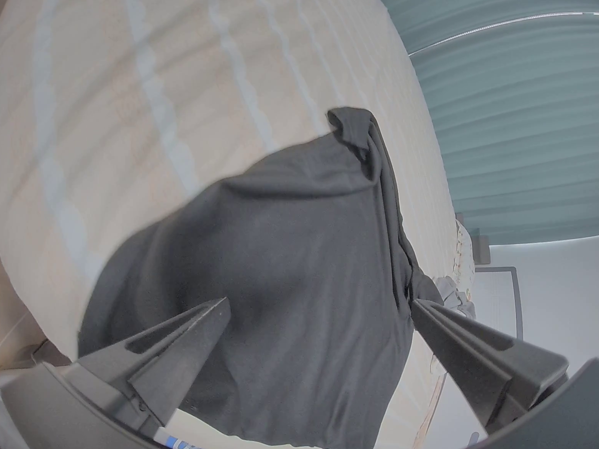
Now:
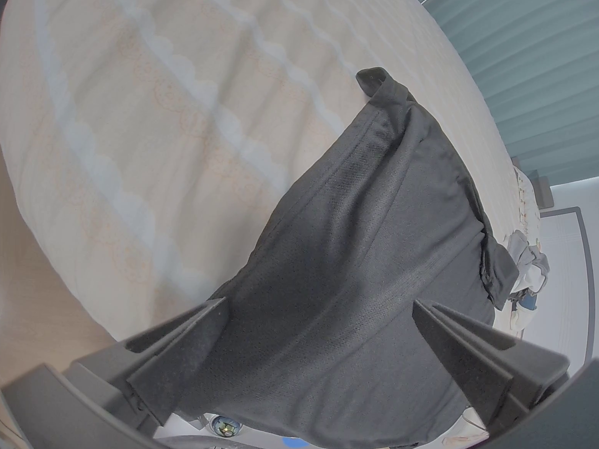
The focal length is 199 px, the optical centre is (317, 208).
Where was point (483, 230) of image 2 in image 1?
[405, 263]
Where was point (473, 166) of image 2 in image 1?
[407, 201]
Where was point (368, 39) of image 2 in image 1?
[326, 51]
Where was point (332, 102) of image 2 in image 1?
[254, 80]
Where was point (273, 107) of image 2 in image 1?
[192, 63]
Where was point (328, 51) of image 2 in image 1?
[274, 42]
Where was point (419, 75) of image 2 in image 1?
[370, 100]
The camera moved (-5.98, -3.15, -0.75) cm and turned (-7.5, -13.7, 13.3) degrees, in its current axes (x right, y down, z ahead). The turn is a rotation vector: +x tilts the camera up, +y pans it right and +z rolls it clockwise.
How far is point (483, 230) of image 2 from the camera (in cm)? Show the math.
Same point in image 1: (405, 263)
Lens distortion: too large to triangulate
Estimated depth ≈ 30.9 cm
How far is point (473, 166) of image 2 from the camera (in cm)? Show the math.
Same point in image 1: (407, 201)
Lens distortion: too large to triangulate
Estimated depth ≈ 35.4 cm
